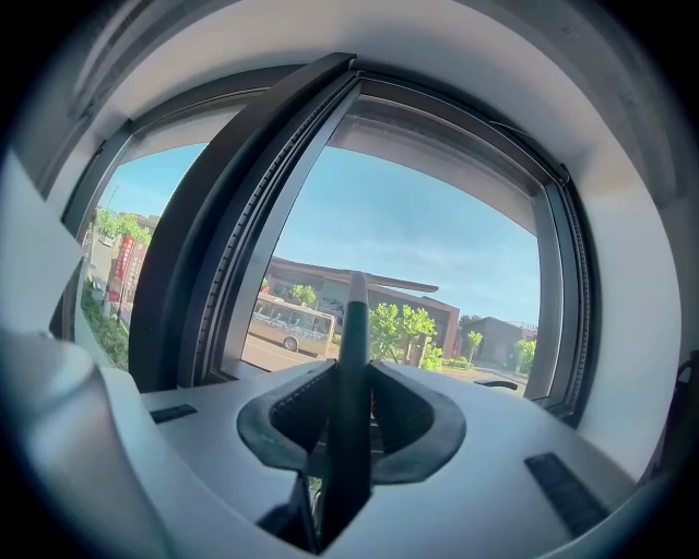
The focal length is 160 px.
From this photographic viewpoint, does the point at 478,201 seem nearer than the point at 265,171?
No

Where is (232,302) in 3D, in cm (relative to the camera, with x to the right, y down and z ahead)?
(-14.7, 2.7, 17.6)

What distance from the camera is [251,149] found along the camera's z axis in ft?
0.53

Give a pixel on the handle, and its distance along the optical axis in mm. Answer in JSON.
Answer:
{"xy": [350, 415], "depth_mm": 75}

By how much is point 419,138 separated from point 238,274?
63.1 cm

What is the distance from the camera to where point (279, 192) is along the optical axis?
0.20 m

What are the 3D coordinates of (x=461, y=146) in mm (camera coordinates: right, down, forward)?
(376, -459, 409)

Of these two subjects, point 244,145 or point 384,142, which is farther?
point 384,142

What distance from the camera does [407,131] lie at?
1.366 feet

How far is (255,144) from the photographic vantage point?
0.16 m

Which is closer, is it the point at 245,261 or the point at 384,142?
the point at 245,261

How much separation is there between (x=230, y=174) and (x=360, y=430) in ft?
0.88

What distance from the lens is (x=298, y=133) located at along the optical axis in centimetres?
19.4

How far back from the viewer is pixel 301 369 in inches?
3.23

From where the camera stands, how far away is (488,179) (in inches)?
16.36

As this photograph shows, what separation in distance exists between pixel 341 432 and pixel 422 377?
52mm

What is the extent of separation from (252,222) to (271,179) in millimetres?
64

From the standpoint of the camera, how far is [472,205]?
1.364ft
